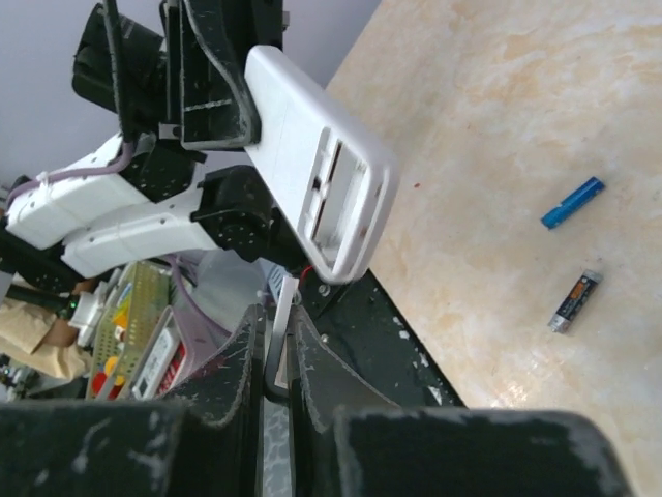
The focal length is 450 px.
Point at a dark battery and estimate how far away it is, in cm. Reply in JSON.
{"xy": [589, 282], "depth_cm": 26.8}
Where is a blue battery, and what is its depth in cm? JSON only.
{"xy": [582, 196], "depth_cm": 29.2}
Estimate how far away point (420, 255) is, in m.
0.405
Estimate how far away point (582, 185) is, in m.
0.293
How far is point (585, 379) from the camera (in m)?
0.259
